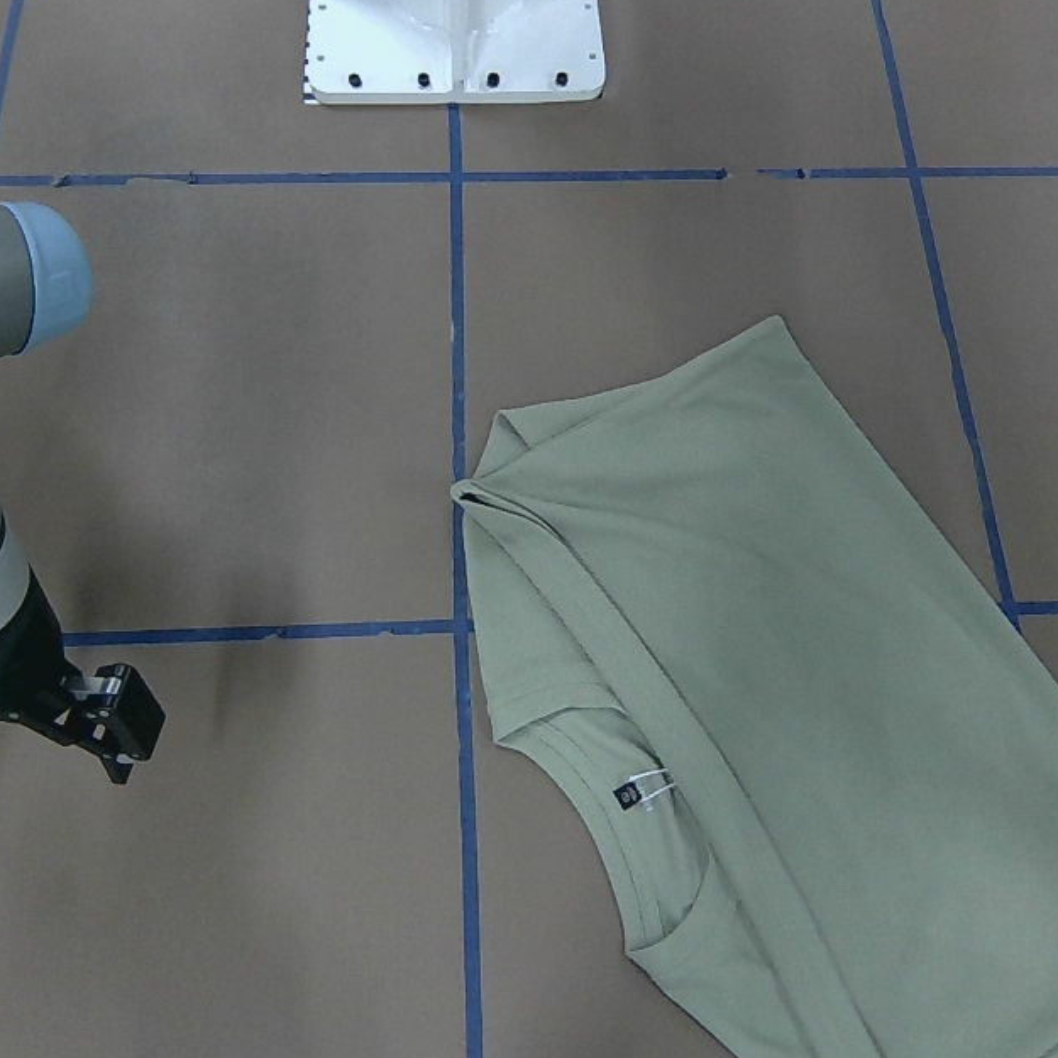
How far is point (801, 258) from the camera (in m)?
0.980
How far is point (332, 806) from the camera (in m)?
0.778
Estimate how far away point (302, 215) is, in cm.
97.5
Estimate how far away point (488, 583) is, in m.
0.839
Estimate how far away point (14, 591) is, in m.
0.543
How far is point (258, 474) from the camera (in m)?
0.879
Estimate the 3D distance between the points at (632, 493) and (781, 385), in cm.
15.4
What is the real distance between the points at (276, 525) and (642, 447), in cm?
27.7
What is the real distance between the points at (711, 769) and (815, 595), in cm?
15.0
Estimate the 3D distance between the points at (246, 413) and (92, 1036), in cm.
43.3
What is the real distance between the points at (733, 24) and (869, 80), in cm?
13.5
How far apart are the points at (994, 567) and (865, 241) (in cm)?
30.0
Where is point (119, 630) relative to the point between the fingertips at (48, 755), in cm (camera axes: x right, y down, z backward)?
-0.7, -5.6, -13.4
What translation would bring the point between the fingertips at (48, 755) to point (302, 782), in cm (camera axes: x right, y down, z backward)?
13.0, 4.1, -9.6
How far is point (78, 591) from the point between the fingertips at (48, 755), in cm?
17.3
